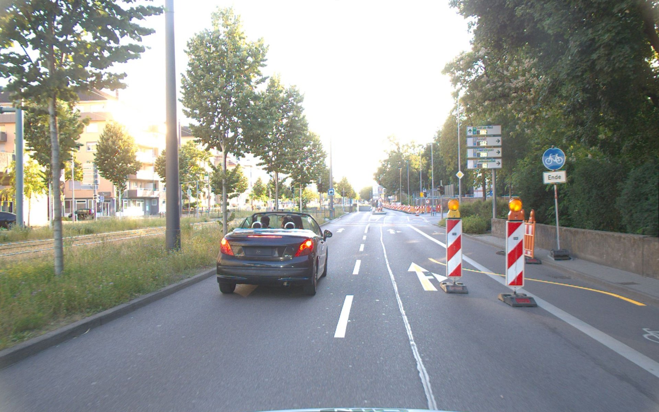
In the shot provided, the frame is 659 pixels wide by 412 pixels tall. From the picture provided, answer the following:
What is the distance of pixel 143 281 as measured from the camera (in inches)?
356

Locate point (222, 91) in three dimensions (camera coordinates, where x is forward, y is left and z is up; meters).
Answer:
(17.05, 3.46, 3.24)

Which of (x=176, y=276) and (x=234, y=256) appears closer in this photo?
(x=234, y=256)

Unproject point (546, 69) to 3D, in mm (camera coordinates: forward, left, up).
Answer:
(14408, -5510, 3294)

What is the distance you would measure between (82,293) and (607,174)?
15.1 m

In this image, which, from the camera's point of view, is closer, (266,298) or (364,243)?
(266,298)

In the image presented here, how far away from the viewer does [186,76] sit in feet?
62.0

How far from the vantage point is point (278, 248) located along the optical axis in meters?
8.76

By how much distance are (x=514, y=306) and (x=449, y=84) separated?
55.4ft

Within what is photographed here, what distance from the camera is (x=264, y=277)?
8.64m

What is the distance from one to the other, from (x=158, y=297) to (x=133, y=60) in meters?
3.48

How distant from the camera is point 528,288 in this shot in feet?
34.3

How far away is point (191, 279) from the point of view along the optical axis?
404 inches

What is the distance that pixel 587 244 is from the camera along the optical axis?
1456cm

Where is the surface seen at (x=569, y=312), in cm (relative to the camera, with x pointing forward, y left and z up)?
(808, -343, -153)

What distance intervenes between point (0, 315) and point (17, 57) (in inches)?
168

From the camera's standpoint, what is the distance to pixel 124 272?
8.73 meters

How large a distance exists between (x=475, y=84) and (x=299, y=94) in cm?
896

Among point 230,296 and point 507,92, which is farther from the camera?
point 507,92

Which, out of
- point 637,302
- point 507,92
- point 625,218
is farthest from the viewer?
point 507,92

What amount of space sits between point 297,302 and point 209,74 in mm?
11329

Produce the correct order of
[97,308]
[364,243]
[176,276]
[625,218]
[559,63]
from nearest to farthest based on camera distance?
[97,308]
[176,276]
[559,63]
[625,218]
[364,243]

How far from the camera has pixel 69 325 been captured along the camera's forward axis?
631 cm
